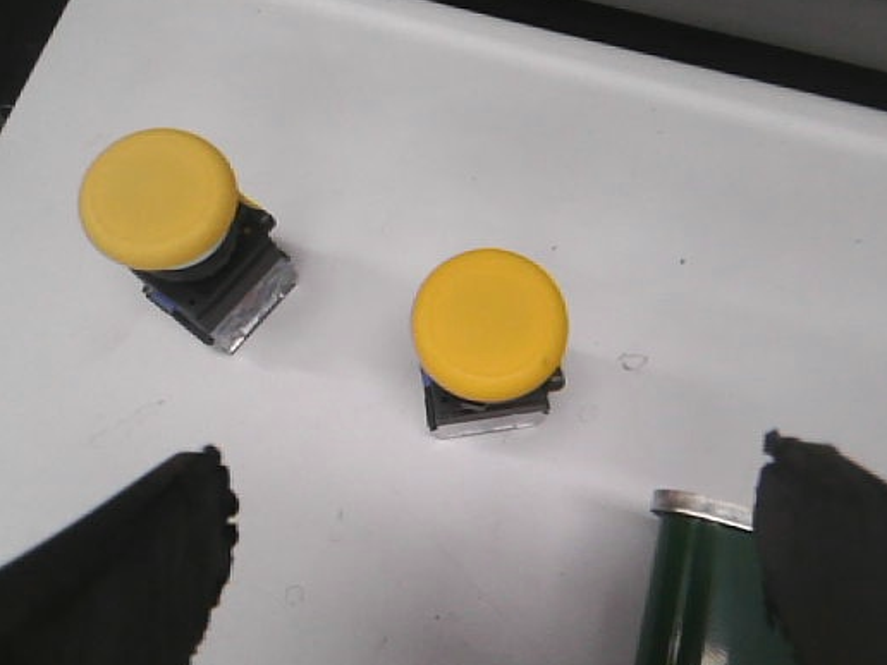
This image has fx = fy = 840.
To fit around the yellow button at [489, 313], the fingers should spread 37 mm.
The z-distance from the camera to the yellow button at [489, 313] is 203 mm.
